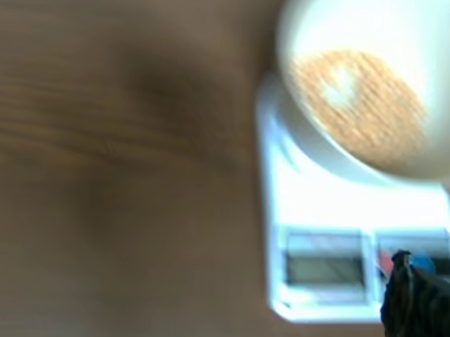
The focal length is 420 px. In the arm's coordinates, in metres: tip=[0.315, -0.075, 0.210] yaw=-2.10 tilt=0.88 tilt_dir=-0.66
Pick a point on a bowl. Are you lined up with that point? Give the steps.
Bowl: pixel (366, 7)
Where the gripper would land, going straight down: (137, 310)
Gap right in the picture ≈ 0.160 m
Gap up in the picture ≈ 0.219 m
Picture right, in the arm's axes = (cos(yaw), sin(yaw)) = (cos(-2.10), sin(-2.10)) = (-0.505, -0.863)
Picture up, in the arm's axes = (-sin(yaw), cos(yaw)) = (0.863, -0.505)
Move = gap right * picture right + gap up * picture up = 0.160 * (-0.505, -0.863) + 0.219 * (0.863, -0.505) = (0.108, -0.249) m
Goal = tip + move = (0.315, -0.075) + (0.108, -0.249) = (0.423, -0.324) m
Distance to move = sqrt(0.108^2 + (-0.249)^2) = 0.271 m
Lined up (within 0.02 m)? 0.271 >= 0.02, so no
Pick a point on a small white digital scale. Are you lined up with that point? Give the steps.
Small white digital scale: pixel (340, 223)
Where the gripper would land, going straight down: (137, 310)
Gap right in the picture ≈ 0.147 m
Gap up in the picture ≈ 0.063 m
Picture right, in the arm's axes = (cos(yaw), sin(yaw)) = (cos(-2.10), sin(-2.10)) = (-0.505, -0.863)
Picture up, in the arm's axes = (-sin(yaw), cos(yaw)) = (0.863, -0.505)
Move = gap right * picture right + gap up * picture up = 0.147 * (-0.505, -0.863) + 0.063 * (0.863, -0.505) = (-0.020, -0.159) m
Goal = tip + move = (0.315, -0.075) + (-0.020, -0.159) = (0.295, -0.234) m
Distance to move = sqrt((-0.020)^2 + (-0.159)^2) = 0.160 m
Lined up (within 0.02 m)? 0.160 >= 0.02, so no
